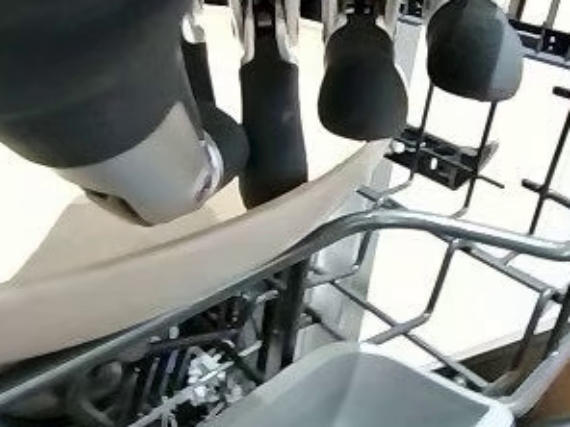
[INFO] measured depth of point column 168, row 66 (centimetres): 7.8
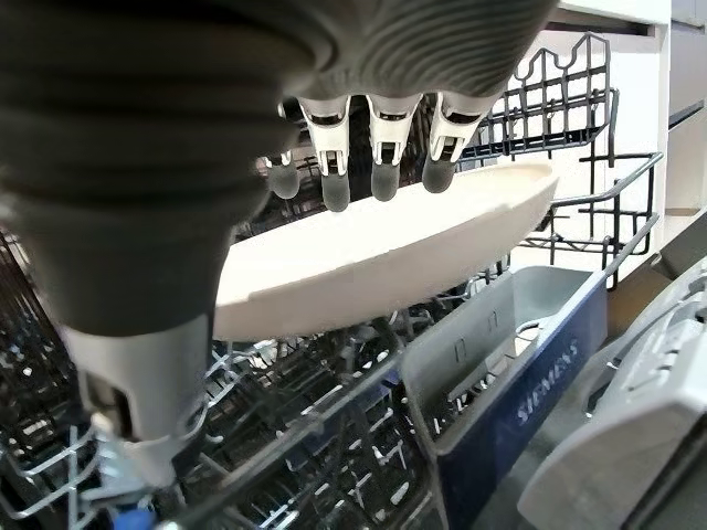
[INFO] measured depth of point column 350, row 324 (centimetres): 10.7
